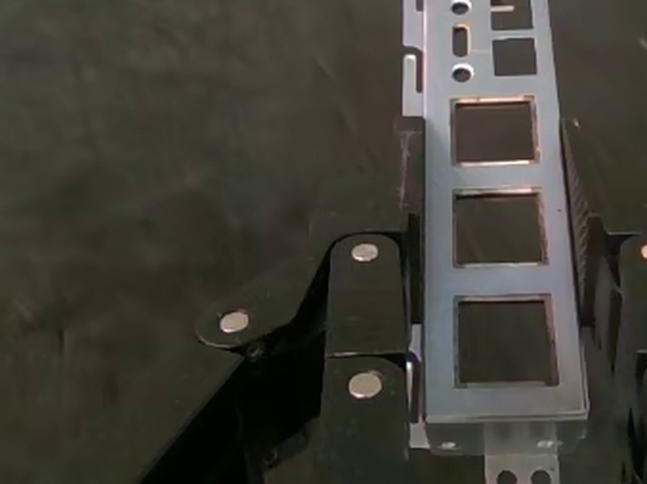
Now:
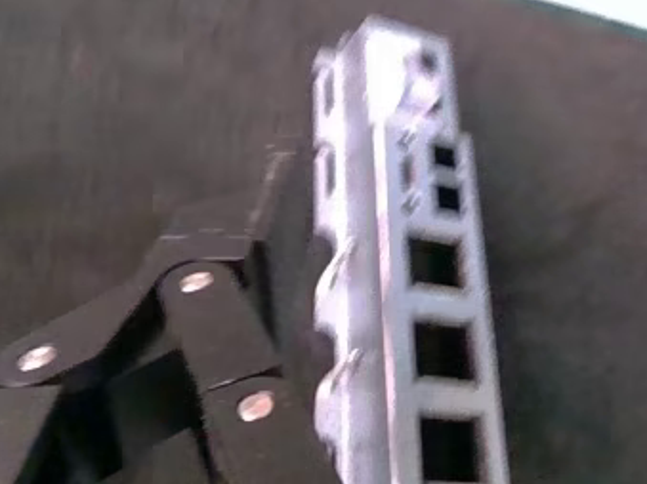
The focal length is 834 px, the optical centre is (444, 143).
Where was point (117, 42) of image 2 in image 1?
[119, 56]
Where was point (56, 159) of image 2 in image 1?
[98, 162]
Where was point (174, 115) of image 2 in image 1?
[183, 106]
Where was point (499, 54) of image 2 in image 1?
out of view
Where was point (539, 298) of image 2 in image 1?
hidden
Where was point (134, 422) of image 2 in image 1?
on the gripper
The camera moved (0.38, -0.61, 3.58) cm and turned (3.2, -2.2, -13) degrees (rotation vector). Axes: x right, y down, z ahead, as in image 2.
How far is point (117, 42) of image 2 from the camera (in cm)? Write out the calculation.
Same point in image 1: (119, 56)
Lens distortion: small
With the camera's turn undone = (119, 56) rotated by (-3.2, 2.2, 13) degrees = (179, 38)
Parallax in x = 179 − 117 = 62 px
Pixels from centre = 179 − 444 = -265 px
Depth = (focal length × move right − pixels from centre × move ahead) / parallax = (834 × 0.38 − (-265) × 3.58) / 62 = (316.92 − (-948.7)) / 62 = 1265.62 / 62 = 20.4 cm
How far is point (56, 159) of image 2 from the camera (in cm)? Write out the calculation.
Same point in image 1: (98, 162)
Lens distortion: small
With the camera's turn undone = (98, 162) rotated by (-3.2, 2.2, 13) degrees = (134, 134)
Parallax in x = 134 − 56 = 78 px
Pixels from centre = 134 − 444 = -310 px
Depth = (focal length × move right − pixels from centre × move ahead) / parallax = (834 × 0.38 − (-310) × 3.58) / 78 = (316.92 − (-1109.8)) / 78 = 1426.72 / 78 = 18.3 cm
